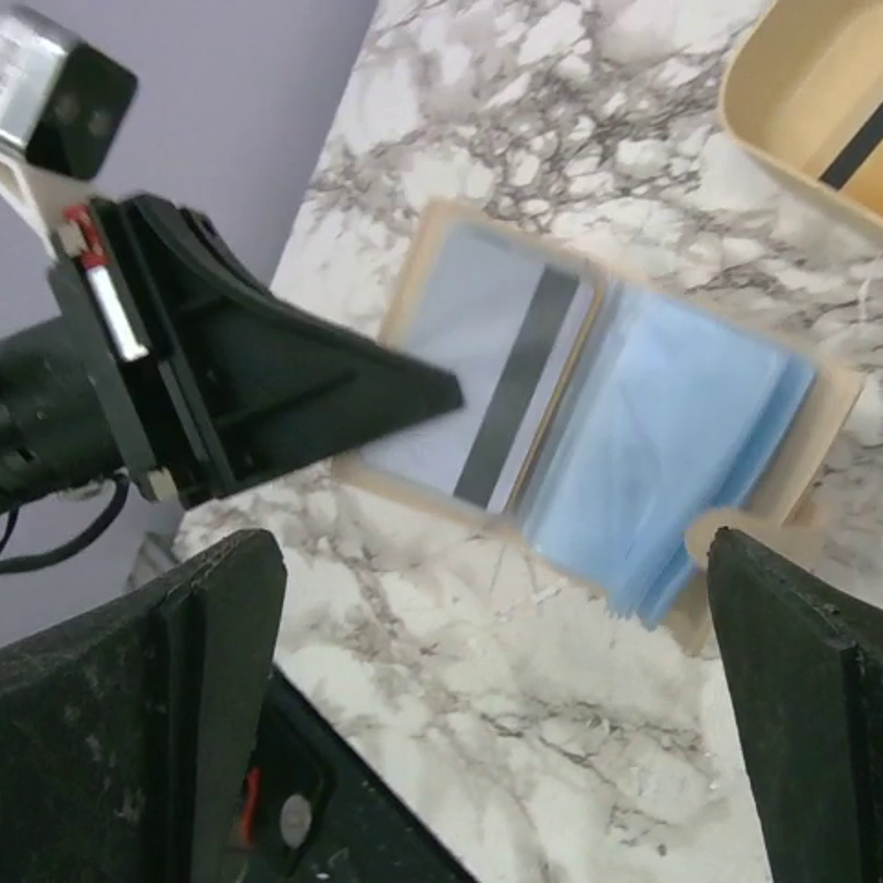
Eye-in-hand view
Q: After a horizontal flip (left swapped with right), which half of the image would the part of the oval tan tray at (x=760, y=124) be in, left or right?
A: left
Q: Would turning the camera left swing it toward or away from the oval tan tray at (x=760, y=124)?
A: away from
